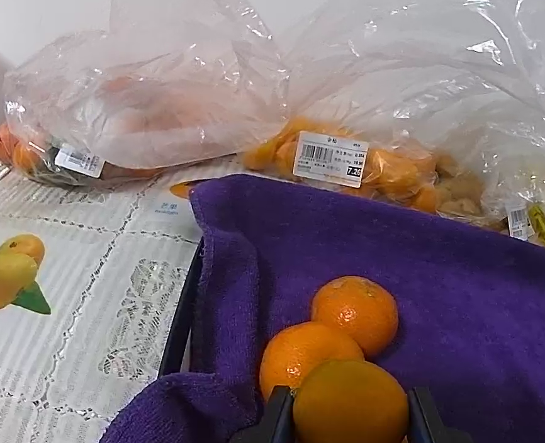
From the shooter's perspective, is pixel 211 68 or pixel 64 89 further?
pixel 64 89

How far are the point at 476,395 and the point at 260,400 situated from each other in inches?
4.48

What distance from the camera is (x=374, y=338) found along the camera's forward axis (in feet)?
0.540

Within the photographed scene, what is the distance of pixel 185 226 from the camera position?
0.246 metres

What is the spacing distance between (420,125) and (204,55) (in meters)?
0.160

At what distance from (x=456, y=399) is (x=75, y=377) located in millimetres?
188

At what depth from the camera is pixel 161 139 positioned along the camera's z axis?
0.236m

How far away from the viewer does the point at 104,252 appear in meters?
0.220

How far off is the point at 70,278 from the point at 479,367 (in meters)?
0.239

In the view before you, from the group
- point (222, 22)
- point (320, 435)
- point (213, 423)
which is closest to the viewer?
point (320, 435)

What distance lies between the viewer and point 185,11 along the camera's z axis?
187mm

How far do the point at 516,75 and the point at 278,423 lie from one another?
146mm

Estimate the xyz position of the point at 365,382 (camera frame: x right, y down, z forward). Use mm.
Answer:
(24, 43, 95)

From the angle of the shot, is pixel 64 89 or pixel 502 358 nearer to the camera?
pixel 502 358

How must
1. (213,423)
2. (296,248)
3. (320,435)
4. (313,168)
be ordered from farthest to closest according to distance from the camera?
(313,168) → (296,248) → (213,423) → (320,435)

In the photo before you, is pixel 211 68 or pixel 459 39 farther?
pixel 211 68

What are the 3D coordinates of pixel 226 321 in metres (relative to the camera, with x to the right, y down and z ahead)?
(-0.021, 0.045, 0.171)

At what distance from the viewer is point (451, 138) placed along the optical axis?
275 millimetres

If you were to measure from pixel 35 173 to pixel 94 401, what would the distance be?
0.196 m

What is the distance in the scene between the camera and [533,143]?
0.233m

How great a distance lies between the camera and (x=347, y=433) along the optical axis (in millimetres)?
88

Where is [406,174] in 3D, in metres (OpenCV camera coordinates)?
(0.102, -0.039, 0.288)

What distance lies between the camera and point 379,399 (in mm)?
92
